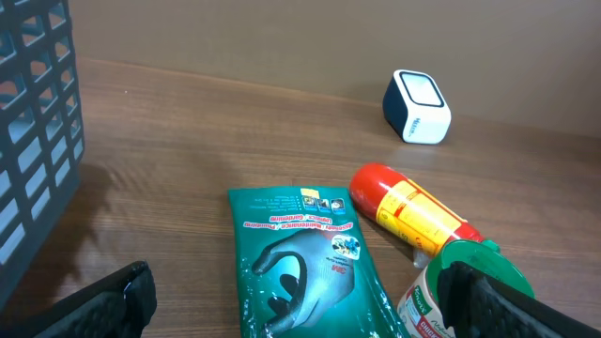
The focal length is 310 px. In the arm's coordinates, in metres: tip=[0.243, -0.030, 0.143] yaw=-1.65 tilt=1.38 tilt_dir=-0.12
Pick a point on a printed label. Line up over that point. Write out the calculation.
Printed label: at (414, 216)
Spot straight below the gripper: below the picture
Gap right in the picture: about 0.134 m
Gap up in the picture: about 0.153 m
Picture right, in the arm's axes = (cos(yaw), sin(yaw)) = (cos(-1.65), sin(-1.65)) = (-0.079, -0.997)
Picture up, in the arm's axes = (-sin(yaw), cos(yaw)) = (0.997, -0.079)
Move = gap right * picture right + gap up * picture up = 0.134 * (-0.079, -0.997) + 0.153 * (0.997, -0.079) = (0.142, -0.146) m
Target = tip + move = (0.243, -0.030) + (0.142, -0.146) = (0.385, -0.176) m
Length of the move = sqrt(0.142^2 + (-0.146)^2) = 0.204 m
Already lined up (within 0.02 m)? 0.204 >= 0.02, so no
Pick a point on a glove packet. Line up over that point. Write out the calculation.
Glove packet: at (312, 295)
Spot straight below the gripper: below the picture
Gap right in the picture: about 0.039 m
Gap up in the picture: about 0.078 m
Picture right, in the arm's axes = (cos(yaw), sin(yaw)) = (cos(-1.65), sin(-1.65)) = (-0.079, -0.997)
Picture up, in the arm's axes = (-sin(yaw), cos(yaw)) = (0.997, -0.079)
Move = gap right * picture right + gap up * picture up = 0.039 * (-0.079, -0.997) + 0.078 * (0.997, -0.079) = (0.075, -0.045) m
Target = tip + move = (0.243, -0.030) + (0.075, -0.045) = (0.318, -0.075) m
Length of the move = sqrt(0.075^2 + (-0.045)^2) = 0.087 m
Already lined up (within 0.02 m)? 0.087 >= 0.02, so no
